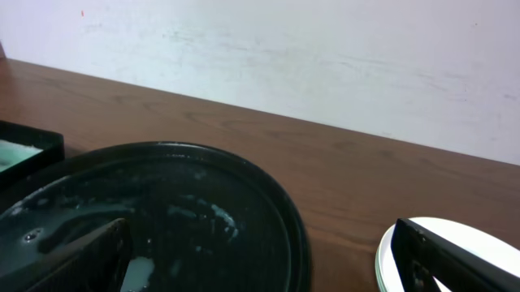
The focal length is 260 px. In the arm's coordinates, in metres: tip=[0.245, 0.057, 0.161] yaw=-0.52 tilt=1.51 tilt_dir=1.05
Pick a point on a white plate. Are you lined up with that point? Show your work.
White plate: pixel (484, 246)
Where the gripper would land if lowered straight down: below the picture
Offset right in the picture ≈ 0.261 m
Offset up in the picture ≈ 0.139 m
Picture right, in the arm's axes = (cos(yaw), sin(yaw)) = (cos(-0.52), sin(-0.52)) = (0.868, -0.497)
Picture up, in the arm's axes = (-sin(yaw), cos(yaw)) = (0.497, 0.868)
Move = offset right × picture right + offset up × picture up = 0.261 × (0.868, -0.497) + 0.139 × (0.497, 0.868) = (0.296, -0.009) m
New position = tip + move = (0.245, 0.057) + (0.296, -0.009) = (0.541, 0.048) m
Distance to move = √(0.296² + (-0.009)²) = 0.296 m
Lined up (within 0.02 m)? 0.296 ≥ 0.02, so no
